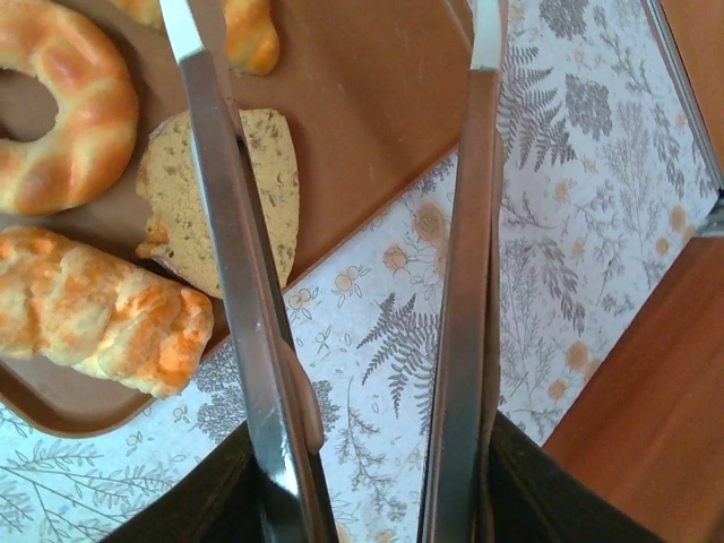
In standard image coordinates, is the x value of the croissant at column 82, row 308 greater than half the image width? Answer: no
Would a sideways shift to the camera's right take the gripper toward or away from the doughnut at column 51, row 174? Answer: away from
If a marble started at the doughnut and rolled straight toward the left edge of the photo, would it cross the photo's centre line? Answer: no
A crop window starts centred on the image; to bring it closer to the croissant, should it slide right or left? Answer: left
